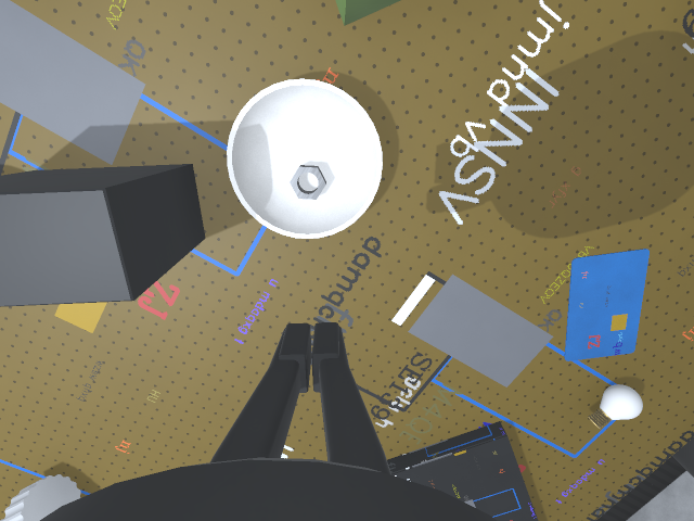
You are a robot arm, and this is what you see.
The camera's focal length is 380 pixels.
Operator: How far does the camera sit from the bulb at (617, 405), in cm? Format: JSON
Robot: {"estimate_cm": 28.6}
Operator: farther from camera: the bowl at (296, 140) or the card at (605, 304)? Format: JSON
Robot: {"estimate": "card"}
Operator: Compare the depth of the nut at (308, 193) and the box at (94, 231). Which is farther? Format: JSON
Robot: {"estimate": "nut"}
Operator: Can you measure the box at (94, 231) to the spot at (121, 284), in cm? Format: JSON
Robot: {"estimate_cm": 2.4}
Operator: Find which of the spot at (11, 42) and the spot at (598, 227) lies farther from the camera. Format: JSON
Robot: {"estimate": "spot at (598, 227)"}
